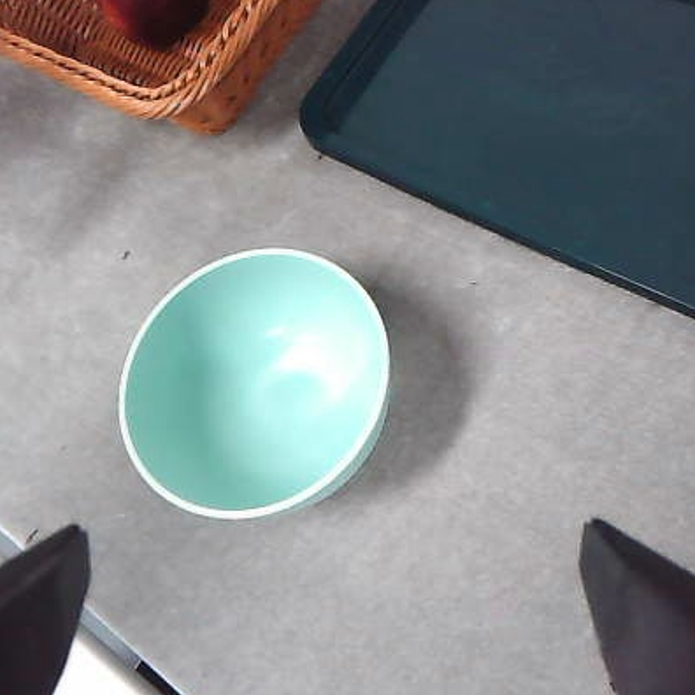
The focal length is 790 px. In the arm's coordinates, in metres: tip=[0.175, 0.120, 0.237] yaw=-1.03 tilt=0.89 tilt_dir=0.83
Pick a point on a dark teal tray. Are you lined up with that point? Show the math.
Dark teal tray: at (662, 130)
Going straight down, the gripper lands at: (516, 675)
Gap right in the picture ≈ 0.091 m
Gap up in the picture ≈ 0.236 m
Picture right, in the arm's axes = (cos(yaw), sin(yaw)) = (cos(-1.03), sin(-1.03)) = (0.515, -0.857)
Picture up, in the arm's axes = (-sin(yaw), cos(yaw)) = (0.857, 0.515)
Move = gap right * picture right + gap up * picture up = 0.091 * (0.515, -0.857) + 0.236 * (0.857, 0.515) = (0.249, 0.044) m
Goal = tip + move = (0.175, 0.120) + (0.249, 0.044) = (0.424, 0.164) m
Distance to move = sqrt(0.249^2 + 0.044^2) = 0.253 m
Lined up (within 0.02 m)? 0.253 >= 0.02, so no
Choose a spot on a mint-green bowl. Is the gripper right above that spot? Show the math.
Mint-green bowl: at (253, 394)
Going straight down, the gripper lands at: (516, 675)
Gap right in the picture ≈ -0.111 m
Gap up in the picture ≈ 0.127 m
Picture right, in the arm's axes = (cos(yaw), sin(yaw)) = (cos(-1.03), sin(-1.03)) = (0.515, -0.857)
Picture up, in the arm's axes = (-sin(yaw), cos(yaw)) = (0.857, 0.515)
Move = gap right * picture right + gap up * picture up = -0.111 * (0.515, -0.857) + 0.127 * (0.857, 0.515) = (0.052, 0.161) m
Goal = tip + move = (0.175, 0.120) + (0.052, 0.161) = (0.227, 0.281) m
Distance to move = sqrt(0.052^2 + 0.161^2) = 0.169 m
Lined up (within 0.02 m)? 0.169 >= 0.02, so no
